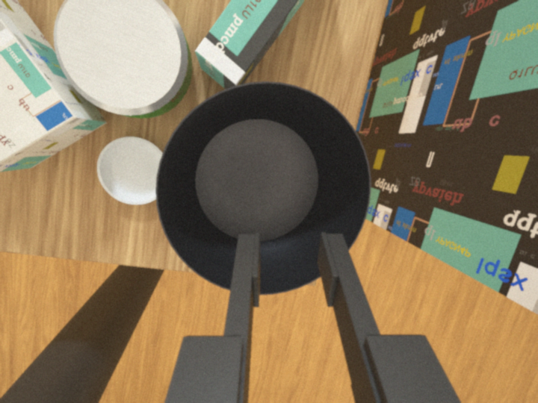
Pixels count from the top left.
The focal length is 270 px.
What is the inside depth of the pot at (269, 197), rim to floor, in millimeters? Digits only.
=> 65
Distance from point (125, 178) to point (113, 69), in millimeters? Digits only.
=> 86
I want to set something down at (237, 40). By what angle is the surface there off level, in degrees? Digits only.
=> 0
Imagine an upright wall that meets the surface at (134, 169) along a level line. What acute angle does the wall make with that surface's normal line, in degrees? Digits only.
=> 0
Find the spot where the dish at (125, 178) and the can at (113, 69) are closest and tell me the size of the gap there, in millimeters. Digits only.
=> 15
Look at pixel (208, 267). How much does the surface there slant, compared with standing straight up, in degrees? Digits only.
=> 4
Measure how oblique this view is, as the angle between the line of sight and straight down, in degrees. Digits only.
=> 15
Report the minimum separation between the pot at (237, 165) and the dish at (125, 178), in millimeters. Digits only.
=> 14
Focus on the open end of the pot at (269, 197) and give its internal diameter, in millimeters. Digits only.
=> 145
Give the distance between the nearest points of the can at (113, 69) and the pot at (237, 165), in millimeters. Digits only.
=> 24
